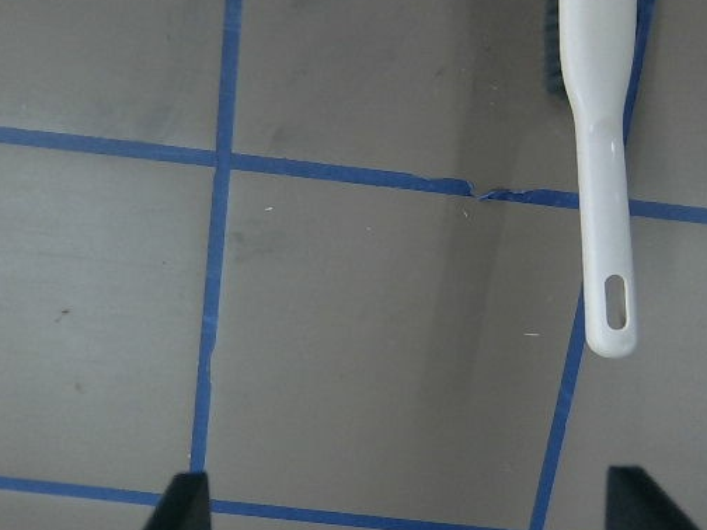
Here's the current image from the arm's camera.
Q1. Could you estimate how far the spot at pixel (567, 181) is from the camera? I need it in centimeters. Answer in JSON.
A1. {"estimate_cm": 39.8}

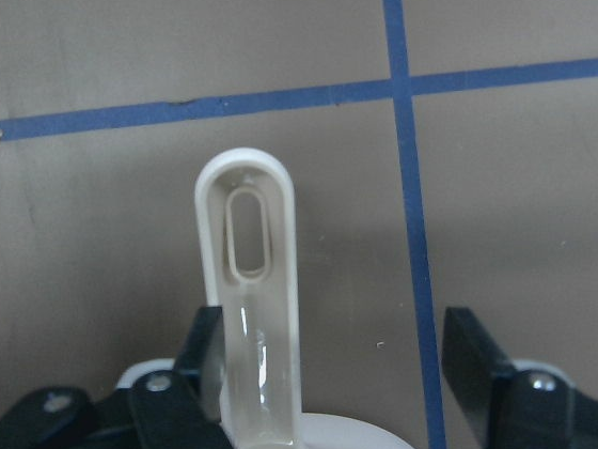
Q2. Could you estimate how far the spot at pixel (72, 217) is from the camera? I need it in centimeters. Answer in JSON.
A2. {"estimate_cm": 23.9}

